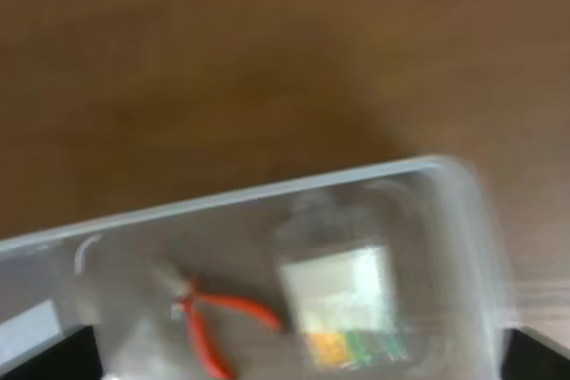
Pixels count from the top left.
Say the container at (18, 289) is blown rightward. Does it drift toward the edge or the middle of the image? Answer: The middle.
If this photo were printed on thin paper, held up to a light and viewed from the back, on which side would the container at (18, 289) be: right or left? Answer: Right.
